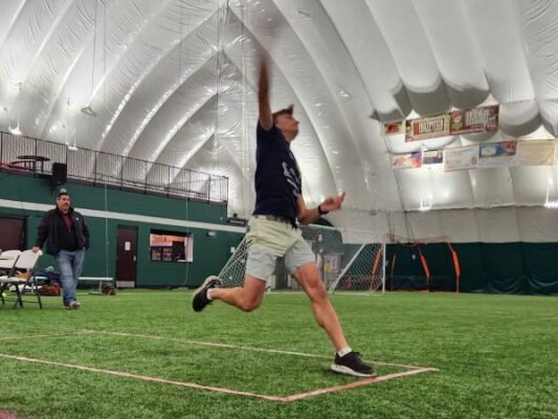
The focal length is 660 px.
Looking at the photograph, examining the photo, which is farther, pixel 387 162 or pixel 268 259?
pixel 387 162

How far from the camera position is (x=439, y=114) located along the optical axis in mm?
25928

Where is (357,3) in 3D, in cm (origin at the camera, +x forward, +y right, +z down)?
(2410, 289, -757)

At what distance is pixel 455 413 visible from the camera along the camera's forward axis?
331 centimetres

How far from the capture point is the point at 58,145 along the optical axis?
2860 cm

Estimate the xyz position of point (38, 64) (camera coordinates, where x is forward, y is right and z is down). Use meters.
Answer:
(27.01, -9.85, -5.93)

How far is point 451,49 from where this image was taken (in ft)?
75.2

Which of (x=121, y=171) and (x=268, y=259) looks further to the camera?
(x=121, y=171)

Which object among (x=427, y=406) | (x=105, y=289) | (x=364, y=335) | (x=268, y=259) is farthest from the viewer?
(x=105, y=289)

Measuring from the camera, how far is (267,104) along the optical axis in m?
4.36

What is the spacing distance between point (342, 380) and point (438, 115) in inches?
908

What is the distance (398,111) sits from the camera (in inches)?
1072

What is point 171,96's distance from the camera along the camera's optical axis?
110 ft

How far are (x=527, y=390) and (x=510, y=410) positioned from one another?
0.70 meters

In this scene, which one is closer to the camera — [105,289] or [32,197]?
[105,289]

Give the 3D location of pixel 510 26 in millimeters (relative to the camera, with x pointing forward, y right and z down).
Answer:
(21329, 7563, -5972)

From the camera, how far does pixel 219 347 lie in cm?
599

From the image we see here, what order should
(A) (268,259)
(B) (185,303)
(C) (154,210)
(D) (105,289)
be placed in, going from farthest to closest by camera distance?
(C) (154,210), (D) (105,289), (B) (185,303), (A) (268,259)

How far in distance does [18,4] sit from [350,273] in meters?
16.1

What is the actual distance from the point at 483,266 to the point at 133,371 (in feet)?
98.3

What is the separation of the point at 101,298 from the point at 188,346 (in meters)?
12.0

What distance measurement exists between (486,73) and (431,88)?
2228 millimetres

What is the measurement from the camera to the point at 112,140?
32.9m
